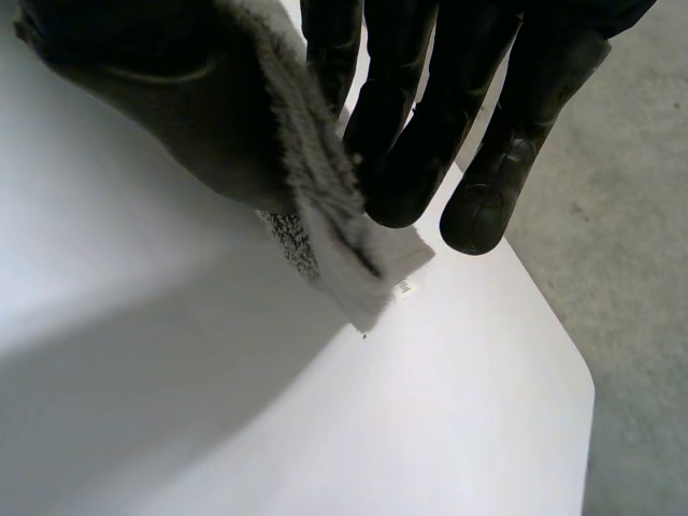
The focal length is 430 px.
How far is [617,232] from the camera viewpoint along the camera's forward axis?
1.888 feet

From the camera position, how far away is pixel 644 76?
1.696 feet

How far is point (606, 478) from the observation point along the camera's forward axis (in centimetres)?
66.7

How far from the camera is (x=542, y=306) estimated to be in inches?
24.59

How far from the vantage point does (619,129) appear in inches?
21.44

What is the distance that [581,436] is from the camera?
509 millimetres

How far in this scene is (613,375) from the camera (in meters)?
0.62

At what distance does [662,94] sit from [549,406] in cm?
40.3

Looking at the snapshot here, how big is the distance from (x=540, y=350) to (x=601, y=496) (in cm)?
34.0

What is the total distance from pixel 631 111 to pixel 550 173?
0.12m

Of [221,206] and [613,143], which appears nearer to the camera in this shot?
[221,206]

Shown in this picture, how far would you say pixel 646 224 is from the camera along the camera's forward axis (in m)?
0.56

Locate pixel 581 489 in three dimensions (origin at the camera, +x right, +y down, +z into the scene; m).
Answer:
(0.261, 0.255, 0.454)

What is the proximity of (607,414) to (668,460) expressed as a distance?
9.2cm

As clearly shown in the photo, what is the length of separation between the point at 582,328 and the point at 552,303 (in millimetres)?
55

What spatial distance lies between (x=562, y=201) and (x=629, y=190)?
0.264 feet

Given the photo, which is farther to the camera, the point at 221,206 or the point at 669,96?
the point at 669,96

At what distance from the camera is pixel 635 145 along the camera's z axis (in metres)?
0.54

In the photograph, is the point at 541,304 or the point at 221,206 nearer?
the point at 221,206

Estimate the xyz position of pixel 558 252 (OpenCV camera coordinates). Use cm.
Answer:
(32.3, -0.3, 62.4)

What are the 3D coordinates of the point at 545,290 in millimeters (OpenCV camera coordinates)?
(315, 56, 647)
